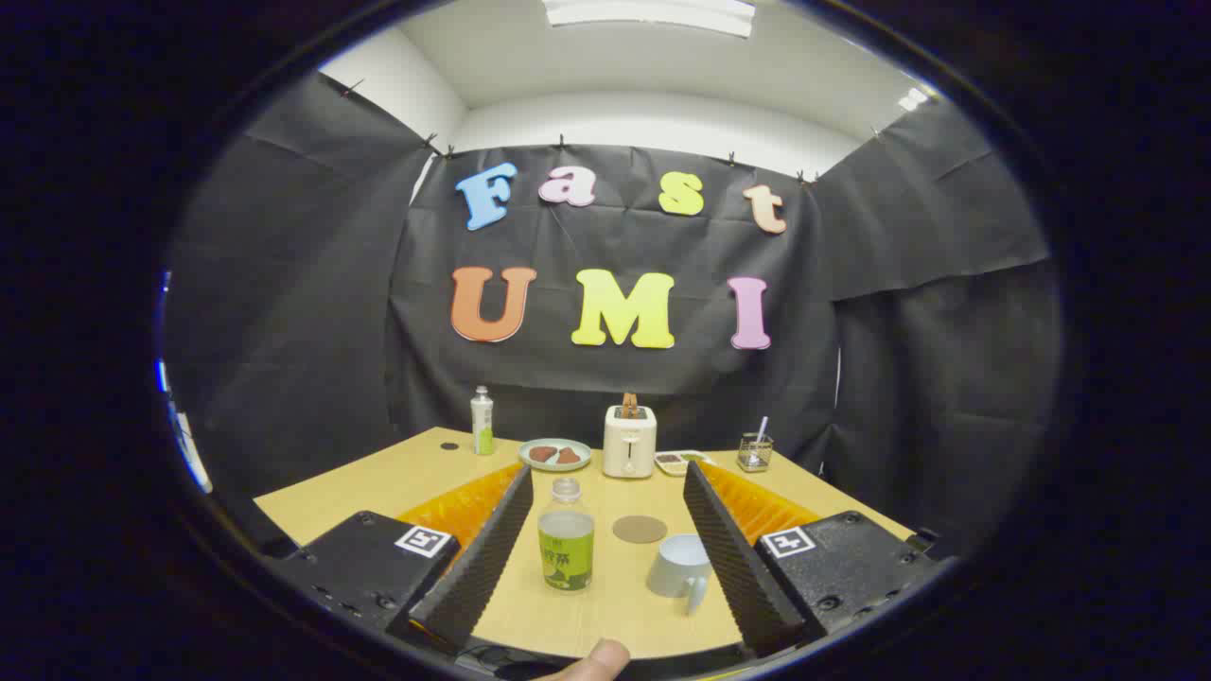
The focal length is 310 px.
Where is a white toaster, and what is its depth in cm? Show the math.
Position in the image: (629, 442)
Opposite edges: (604, 440), (656, 443)
Size in the image = sqrt((656 - 604)**2 + (443 - 440)**2) = 52 px
Physical size ~ 12.1 cm
Depth = focal length * physical size / size in the image = 310 * 12.1 / 52 = 72.1 cm
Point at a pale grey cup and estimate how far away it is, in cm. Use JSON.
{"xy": [682, 567], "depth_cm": 23.6}
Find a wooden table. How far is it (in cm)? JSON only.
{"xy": [378, 478], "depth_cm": 42.5}
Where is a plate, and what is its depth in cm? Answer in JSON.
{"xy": [554, 455], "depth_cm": 74.7}
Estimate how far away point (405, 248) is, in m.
0.91
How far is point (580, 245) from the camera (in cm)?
103.4
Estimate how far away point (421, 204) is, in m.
0.94
